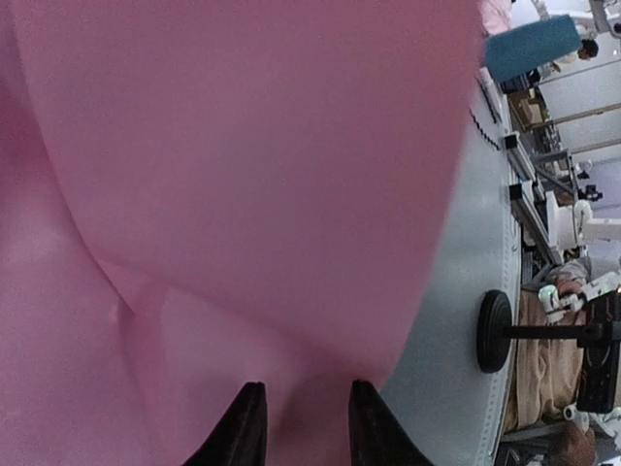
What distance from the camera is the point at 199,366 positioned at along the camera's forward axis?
0.478 feet

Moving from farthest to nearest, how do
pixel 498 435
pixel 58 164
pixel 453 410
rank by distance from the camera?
pixel 498 435 → pixel 453 410 → pixel 58 164

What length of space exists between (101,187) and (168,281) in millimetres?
54

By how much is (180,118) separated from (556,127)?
5302 millimetres

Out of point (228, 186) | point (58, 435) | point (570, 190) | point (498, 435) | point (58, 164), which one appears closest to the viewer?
point (58, 435)

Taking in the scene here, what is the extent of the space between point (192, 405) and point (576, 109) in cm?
526.1

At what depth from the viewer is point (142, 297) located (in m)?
0.14

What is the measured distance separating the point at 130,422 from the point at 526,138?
16.171 feet

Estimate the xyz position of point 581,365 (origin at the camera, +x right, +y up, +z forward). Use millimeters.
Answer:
(664, -331, 561)

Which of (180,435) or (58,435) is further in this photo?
(180,435)

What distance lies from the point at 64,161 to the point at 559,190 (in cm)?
338.1

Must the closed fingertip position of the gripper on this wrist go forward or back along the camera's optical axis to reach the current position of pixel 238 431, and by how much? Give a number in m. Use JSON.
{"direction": "back", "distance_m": 0.028}

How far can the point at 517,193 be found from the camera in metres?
0.49

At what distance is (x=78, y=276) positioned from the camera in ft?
0.39

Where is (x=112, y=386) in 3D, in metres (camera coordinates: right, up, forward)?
(-0.087, -0.070, 0.118)

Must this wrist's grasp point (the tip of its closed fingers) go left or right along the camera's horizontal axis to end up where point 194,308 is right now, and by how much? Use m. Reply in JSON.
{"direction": "left", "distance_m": 0.055}

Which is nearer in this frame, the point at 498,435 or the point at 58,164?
the point at 58,164

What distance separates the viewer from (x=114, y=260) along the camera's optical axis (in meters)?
0.13

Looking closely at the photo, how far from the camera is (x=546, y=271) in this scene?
2.371 feet

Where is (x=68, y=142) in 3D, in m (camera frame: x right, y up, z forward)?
(-0.112, 0.041, 0.124)

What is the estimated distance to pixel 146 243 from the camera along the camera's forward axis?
141mm

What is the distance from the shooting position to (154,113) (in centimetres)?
14.7

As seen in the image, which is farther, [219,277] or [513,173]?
[513,173]

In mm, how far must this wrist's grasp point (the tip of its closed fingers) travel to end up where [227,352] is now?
77

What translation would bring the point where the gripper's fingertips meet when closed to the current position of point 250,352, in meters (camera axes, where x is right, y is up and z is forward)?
(-0.030, -0.014, 0.072)

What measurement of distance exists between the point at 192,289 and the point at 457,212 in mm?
295

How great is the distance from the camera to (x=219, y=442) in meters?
0.06
